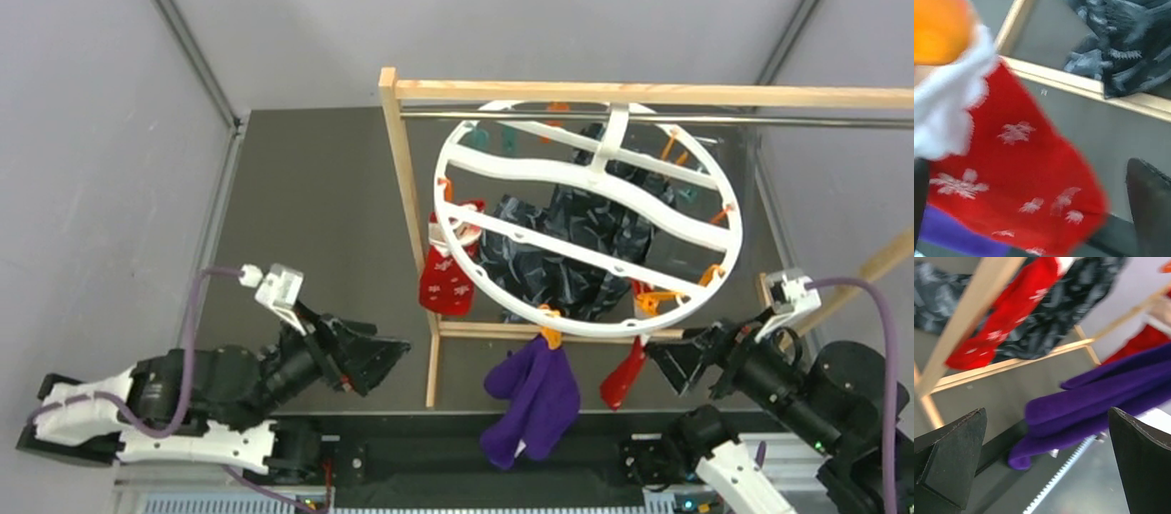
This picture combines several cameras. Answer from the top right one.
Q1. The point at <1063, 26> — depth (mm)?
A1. It's about 530 millimetres away.

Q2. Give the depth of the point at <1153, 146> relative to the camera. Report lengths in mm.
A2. Approximately 420 millimetres.

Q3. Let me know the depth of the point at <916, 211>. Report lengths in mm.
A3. Somewhere near 132 millimetres.

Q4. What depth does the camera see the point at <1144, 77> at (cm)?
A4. Looks like 32 centimetres.

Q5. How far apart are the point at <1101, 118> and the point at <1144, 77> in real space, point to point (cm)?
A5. Approximately 14 centimetres.

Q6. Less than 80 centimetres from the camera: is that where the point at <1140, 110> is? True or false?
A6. true

